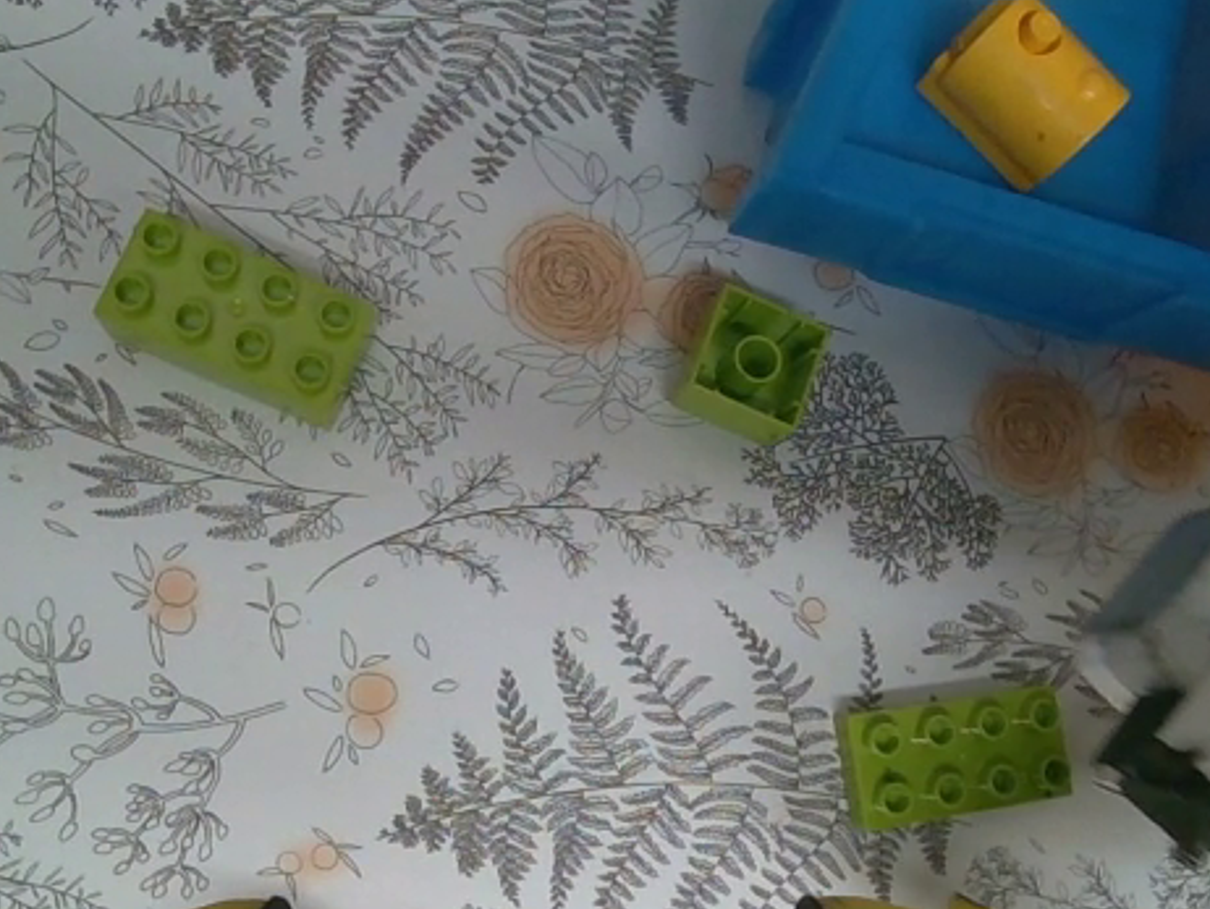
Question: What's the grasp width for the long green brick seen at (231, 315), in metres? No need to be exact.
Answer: 0.03 metres

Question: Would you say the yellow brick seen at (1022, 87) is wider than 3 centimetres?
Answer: yes

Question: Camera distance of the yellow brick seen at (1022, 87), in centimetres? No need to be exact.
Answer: Approximately 29 centimetres.

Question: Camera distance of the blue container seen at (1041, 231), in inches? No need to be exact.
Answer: It's about 10 inches away.

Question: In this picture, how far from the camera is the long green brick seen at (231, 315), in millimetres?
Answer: Roughly 258 millimetres from the viewpoint.

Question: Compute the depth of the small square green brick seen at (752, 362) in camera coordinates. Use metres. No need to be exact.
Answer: Around 0.28 metres.

